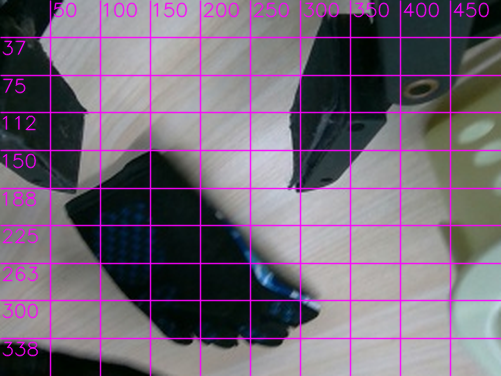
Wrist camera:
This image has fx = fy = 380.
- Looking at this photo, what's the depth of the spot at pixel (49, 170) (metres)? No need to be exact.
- 0.08 meters
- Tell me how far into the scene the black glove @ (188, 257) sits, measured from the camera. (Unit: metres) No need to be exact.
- 0.17 meters
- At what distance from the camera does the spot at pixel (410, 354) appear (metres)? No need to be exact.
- 0.20 meters
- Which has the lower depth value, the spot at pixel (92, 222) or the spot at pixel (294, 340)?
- the spot at pixel (92, 222)
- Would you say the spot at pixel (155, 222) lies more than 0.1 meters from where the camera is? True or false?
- true
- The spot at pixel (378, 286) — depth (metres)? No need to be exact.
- 0.18 meters
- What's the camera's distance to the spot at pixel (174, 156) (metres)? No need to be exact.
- 0.16 meters
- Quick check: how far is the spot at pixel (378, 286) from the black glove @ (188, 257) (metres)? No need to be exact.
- 0.09 meters
